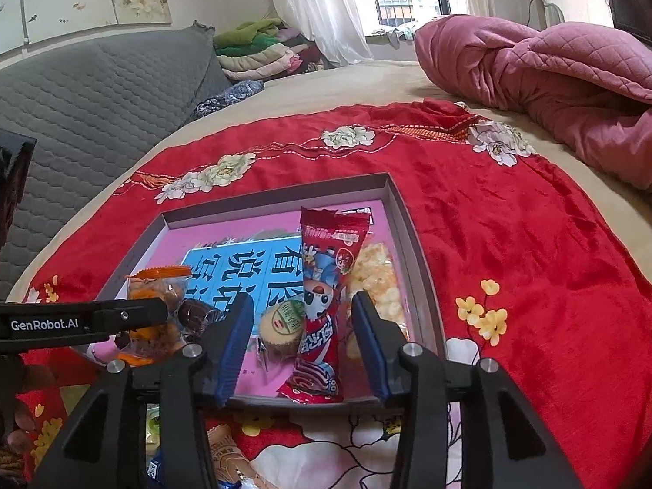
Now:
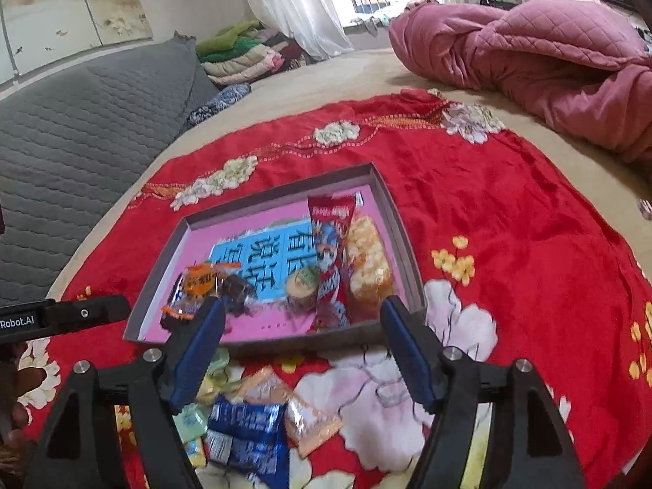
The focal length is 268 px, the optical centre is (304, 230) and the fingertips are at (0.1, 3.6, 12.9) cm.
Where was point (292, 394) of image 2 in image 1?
[251, 469]
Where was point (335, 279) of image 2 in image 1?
[325, 333]
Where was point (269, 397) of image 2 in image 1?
[219, 470]
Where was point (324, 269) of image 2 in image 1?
[312, 317]
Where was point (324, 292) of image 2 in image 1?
[308, 347]
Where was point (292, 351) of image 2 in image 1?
[259, 411]
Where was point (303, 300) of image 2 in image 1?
[280, 347]
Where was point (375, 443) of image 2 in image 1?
out of view
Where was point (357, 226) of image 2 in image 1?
[367, 256]
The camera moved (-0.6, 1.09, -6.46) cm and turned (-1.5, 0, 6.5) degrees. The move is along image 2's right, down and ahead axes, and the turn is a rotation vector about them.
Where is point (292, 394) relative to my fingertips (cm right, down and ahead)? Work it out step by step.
Same point in image 1: (251, 469)
Lens distortion: too large to triangulate
Depth by eye ~ 16.5 cm
Right of the camera ~ -0.8 cm
Down from the camera ~ 11.7 cm
From the fingertips = (right, down, depth) - fingertips = (-0.8, 11.7, 16.5) - (0.1, 3.6, 12.9) = (-0.9, 8.1, 3.6) cm
Would the fingertips close on that exact spot? no
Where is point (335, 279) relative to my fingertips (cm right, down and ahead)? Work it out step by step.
Same point in image 1: (325, 333)
Lens distortion: small
Corrected for the turn = (325, 333) rotated by (1.5, 0, -6.5) degrees = (336, 322)
Shift in y = 322 - 279 = 43 px
Pixels from centre = 322 - 230 = 92 px
Depth = (focal length * move down - pixels from centre * move ahead) / shift = (268 * 1.09 - 92 * (-6.46)) / 43 = (292.12 - (-594.32)) / 43 = 886.44 / 43 = 20.6 cm
Right of the camera = (x - centre x) * depth / focal length = (335 - 304) * 20.6 / 268 = 2.4 cm
Down from the camera = (y - centre y) * depth / focal length = (279 - 230) * 20.6 / 268 = 3.8 cm
From the fingertips = (right, down, depth) - fingertips = (2.4, 3.8, 20.6) - (0.1, 3.6, 12.9) = (2.3, 0.2, 7.7) cm
Would the fingertips close on that exact spot? no
